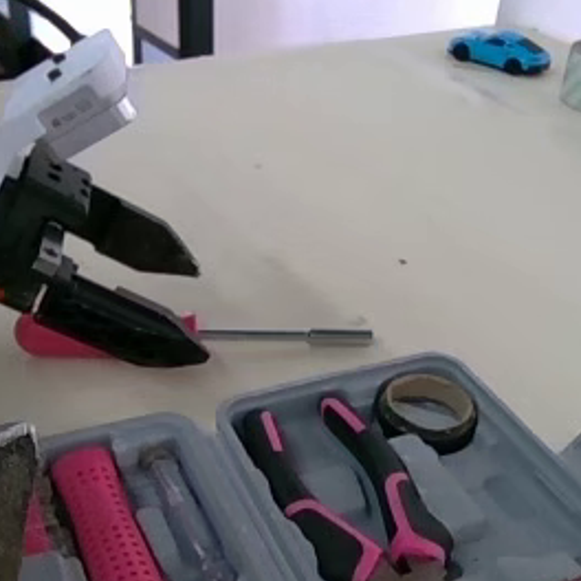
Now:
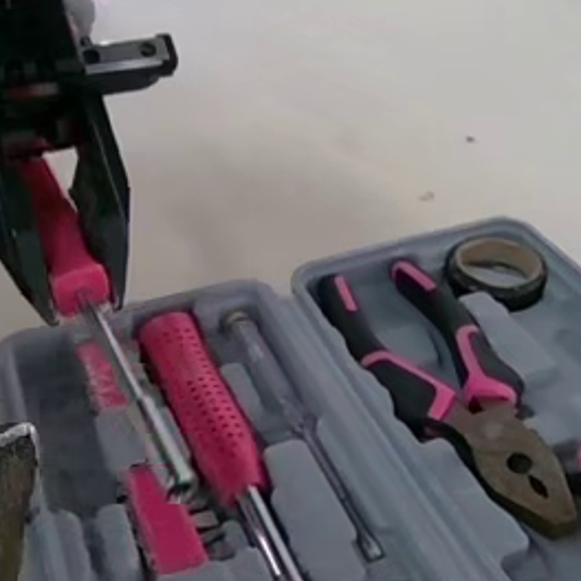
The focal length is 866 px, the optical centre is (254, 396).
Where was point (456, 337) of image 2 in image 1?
[385, 486]
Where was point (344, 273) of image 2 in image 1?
[271, 408]
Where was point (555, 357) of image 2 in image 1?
[485, 510]
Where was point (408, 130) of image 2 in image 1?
[341, 249]
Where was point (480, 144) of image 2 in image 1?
[413, 266]
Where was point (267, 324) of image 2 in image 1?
[188, 464]
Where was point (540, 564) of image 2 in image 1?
out of view
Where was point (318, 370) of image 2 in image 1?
[239, 521]
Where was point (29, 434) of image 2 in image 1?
on the gripper
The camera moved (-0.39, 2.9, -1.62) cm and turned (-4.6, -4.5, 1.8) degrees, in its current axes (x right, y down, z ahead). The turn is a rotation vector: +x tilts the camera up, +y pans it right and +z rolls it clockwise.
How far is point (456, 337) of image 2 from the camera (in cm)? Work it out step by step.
Same point in image 1: (385, 486)
Lens distortion: small
Without the rotation = (385, 486) rotated by (4.6, 4.5, -1.8) degrees = (456, 412)
Shift in y = 412 − 337 = 75 px
Pixels from centre = 412 − 396 = 16 px
Depth = (focal length × move down − pixels from centre × move ahead) / shift = (866 × 2.9 − 16 × (-1.62)) / 75 = (2511.4 − (-25.92)) / 75 = 2537.32 / 75 = 33.8 cm
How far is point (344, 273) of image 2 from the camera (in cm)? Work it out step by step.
Same point in image 1: (271, 408)
Lens distortion: small
Without the rotation = (271, 408) rotated by (4.6, 4.5, -1.8) degrees = (339, 337)
Shift in y = 337 − 273 = 64 px
Pixels from centre = 337 − 396 = -59 px
Depth = (focal length × move down − pixels from centre × move ahead) / shift = (866 × 2.9 − (-59) × (-1.62)) / 64 = (2511.4 − 95.58) / 64 = 2415.82 / 64 = 37.7 cm
